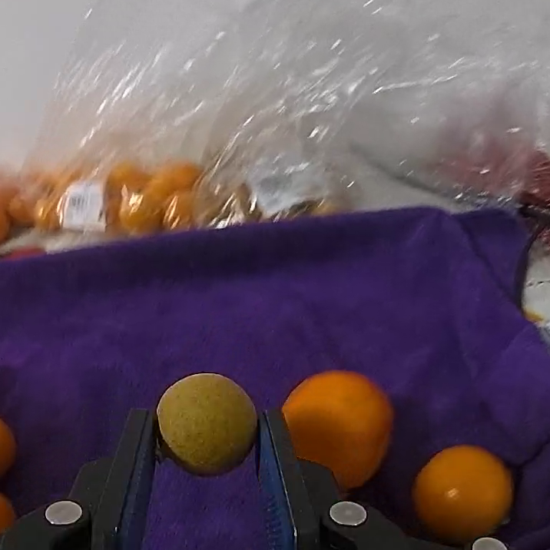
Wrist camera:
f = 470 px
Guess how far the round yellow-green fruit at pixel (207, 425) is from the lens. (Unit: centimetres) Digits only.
11
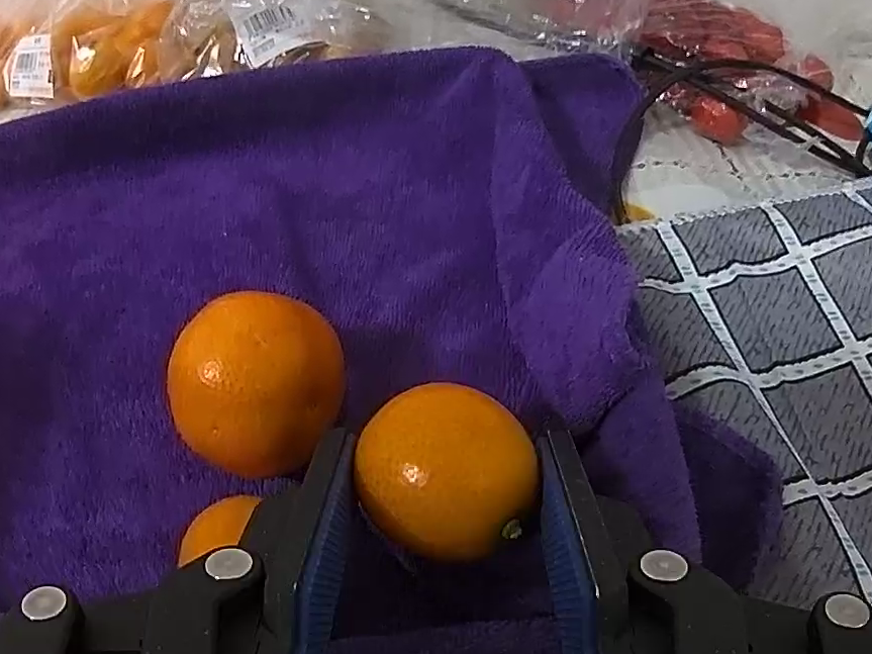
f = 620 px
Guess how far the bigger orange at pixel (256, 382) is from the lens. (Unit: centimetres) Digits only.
12
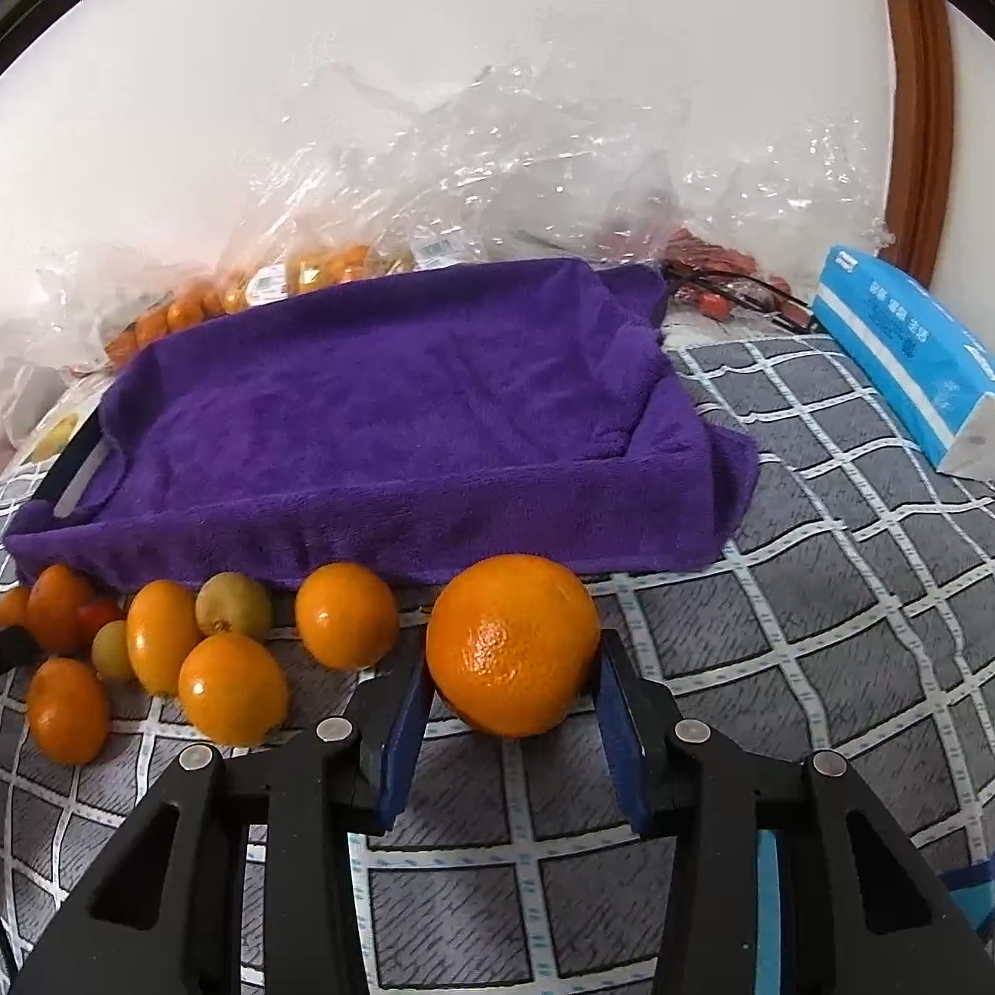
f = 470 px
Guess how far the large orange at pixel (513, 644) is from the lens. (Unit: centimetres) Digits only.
9
